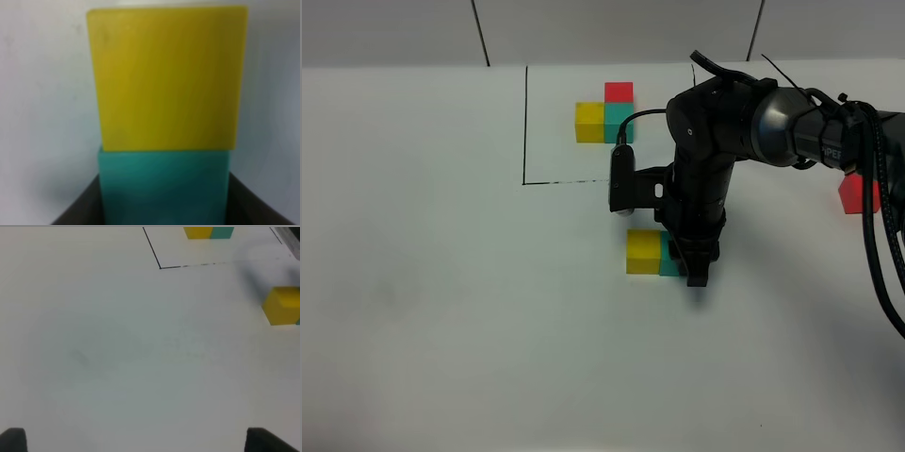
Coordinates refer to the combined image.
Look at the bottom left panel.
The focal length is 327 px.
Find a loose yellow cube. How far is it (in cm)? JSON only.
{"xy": [283, 305], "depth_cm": 43.6}
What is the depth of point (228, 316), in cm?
46.8
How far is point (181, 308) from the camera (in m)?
0.467
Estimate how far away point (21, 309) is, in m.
0.439
